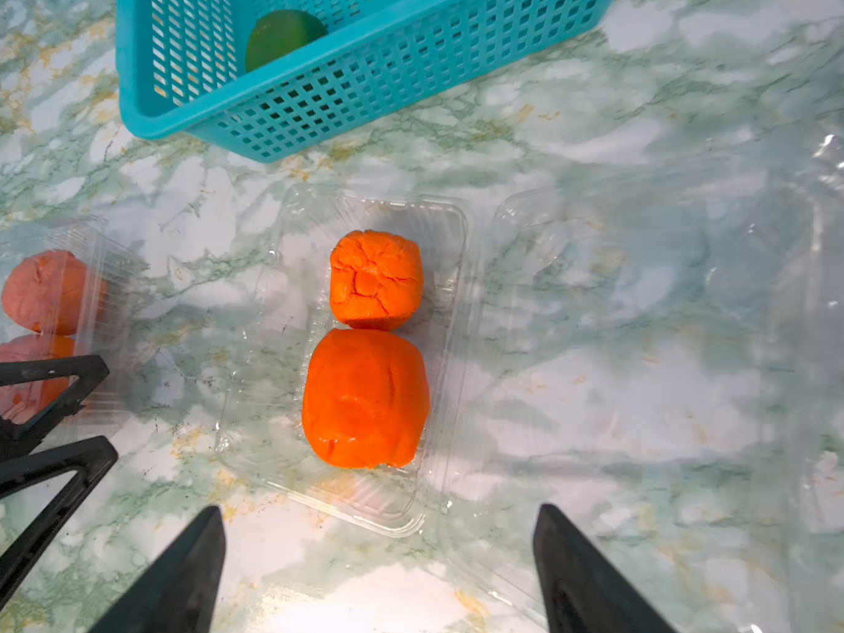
> To spot the green fruit @ 285,31 near the end of an edge-to-edge sweep of the photo, should the sweep begin at the right or left edge?
right
> Would a sleeve tailored to the container @ 264,448 be too loose on the orange @ 367,399?
yes
> If this photo were rotated 90 degrees clockwise, would the green fruit @ 285,31 end up nearer the bottom or top?
top
> Would a computed width ratio of the orange @ 367,399 over the container @ 264,448 below one be a mistake?
no
